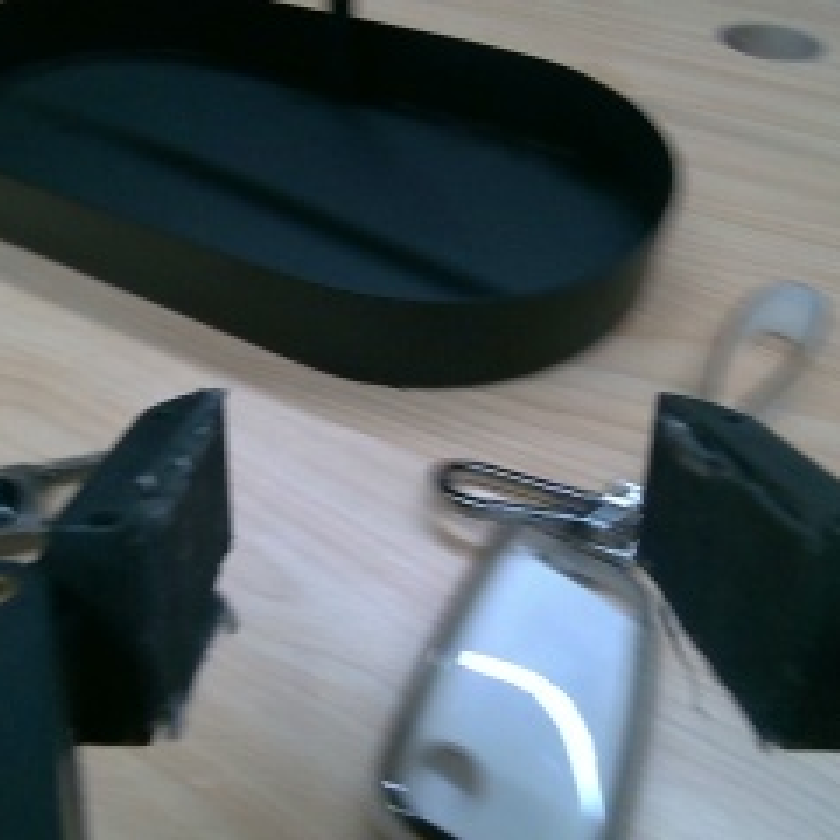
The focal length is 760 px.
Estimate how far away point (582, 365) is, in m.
0.21
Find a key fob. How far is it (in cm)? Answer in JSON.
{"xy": [516, 740], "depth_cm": 12.9}
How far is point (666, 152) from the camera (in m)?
0.24
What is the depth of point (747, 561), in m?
0.08
